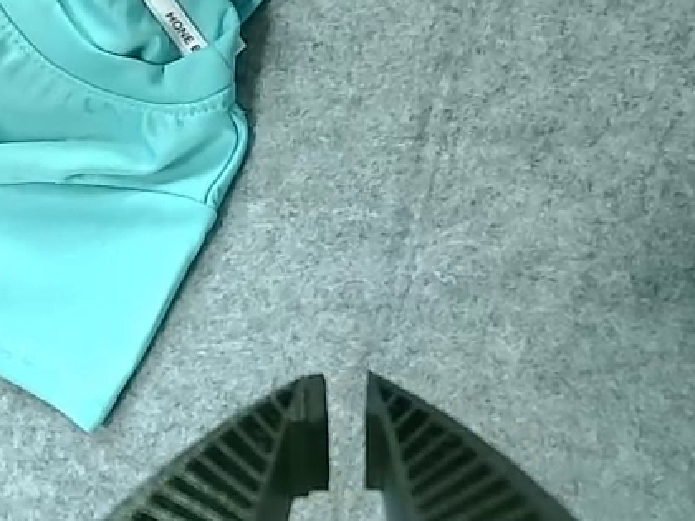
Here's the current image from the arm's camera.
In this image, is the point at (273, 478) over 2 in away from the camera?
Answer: yep
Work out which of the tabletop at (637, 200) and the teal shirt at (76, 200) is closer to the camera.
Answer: the tabletop
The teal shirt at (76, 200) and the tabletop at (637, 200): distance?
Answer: ~8.6 in
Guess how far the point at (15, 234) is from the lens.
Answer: ~12.5 in
